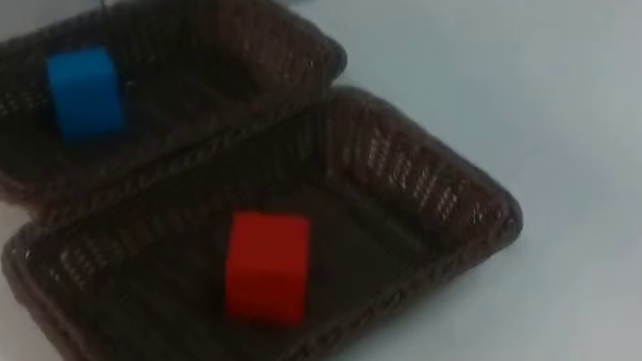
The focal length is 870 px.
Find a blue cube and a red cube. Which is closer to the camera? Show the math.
Blue cube: at (83, 76), depth ≈ 66.0 cm
Red cube: at (270, 244), depth ≈ 53.6 cm
Depths: 53.6 < 66.0
Closer: red cube
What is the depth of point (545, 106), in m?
0.734
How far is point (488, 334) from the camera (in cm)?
56.1
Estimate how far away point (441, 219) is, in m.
0.600
